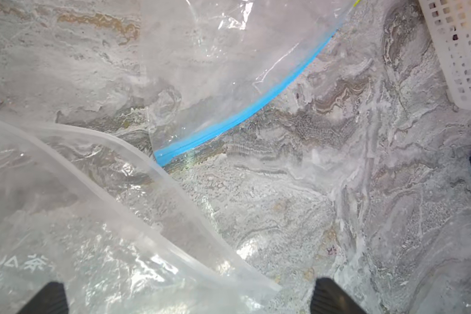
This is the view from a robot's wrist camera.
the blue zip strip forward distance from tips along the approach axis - 16cm
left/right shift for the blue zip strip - 1cm left
